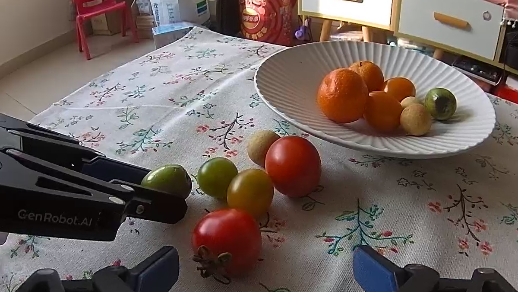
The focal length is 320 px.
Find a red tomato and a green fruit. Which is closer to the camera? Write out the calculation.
Red tomato: at (293, 161), depth ≈ 19.1 cm
Green fruit: at (439, 101), depth ≈ 22.2 cm
Comparison: 19.1 < 22.2
Closer: red tomato
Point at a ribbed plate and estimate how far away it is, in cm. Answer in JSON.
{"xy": [288, 79], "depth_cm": 27.6}
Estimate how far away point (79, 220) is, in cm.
11.0
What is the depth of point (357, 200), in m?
0.20
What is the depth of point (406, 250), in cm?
16.8
